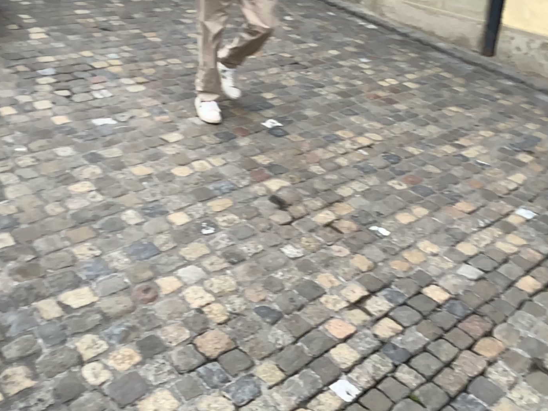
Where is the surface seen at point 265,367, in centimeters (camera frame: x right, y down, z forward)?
(-3, 48, 185)

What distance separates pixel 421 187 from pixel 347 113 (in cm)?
85

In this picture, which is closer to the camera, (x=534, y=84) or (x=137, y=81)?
(x=137, y=81)

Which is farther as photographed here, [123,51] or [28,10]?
[28,10]

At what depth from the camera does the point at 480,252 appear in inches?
97.8

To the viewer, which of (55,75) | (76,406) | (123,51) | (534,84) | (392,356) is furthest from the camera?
(534,84)

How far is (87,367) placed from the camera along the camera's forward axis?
5.82 feet

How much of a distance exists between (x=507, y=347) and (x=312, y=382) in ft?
2.24

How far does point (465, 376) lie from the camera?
1.91 meters

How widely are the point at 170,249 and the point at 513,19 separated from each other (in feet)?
11.0

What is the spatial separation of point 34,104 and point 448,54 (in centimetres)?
314

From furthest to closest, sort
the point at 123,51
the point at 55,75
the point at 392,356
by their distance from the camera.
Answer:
the point at 123,51, the point at 55,75, the point at 392,356

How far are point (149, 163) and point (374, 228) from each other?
3.40ft

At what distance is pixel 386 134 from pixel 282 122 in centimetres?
57

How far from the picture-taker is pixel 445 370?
1919 millimetres

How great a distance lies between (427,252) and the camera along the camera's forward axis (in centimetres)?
245

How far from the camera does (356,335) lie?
2.01 metres

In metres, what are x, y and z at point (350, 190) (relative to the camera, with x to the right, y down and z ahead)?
(0.34, -0.07, 2.80)

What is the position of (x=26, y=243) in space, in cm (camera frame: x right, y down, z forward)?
(-87, 13, 221)

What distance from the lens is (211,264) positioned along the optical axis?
224 cm

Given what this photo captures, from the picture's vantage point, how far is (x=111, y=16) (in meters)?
4.62

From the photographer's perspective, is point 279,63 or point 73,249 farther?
point 279,63

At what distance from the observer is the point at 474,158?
3.24 m
